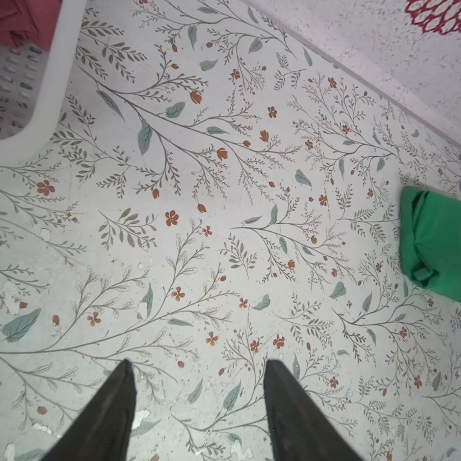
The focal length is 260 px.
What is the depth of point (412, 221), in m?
0.43
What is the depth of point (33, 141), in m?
0.16
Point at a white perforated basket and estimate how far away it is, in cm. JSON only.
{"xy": [8, 85], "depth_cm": 24.4}
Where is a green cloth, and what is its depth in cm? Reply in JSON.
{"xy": [446, 247], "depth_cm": 44.6}
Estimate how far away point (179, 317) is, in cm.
27.8
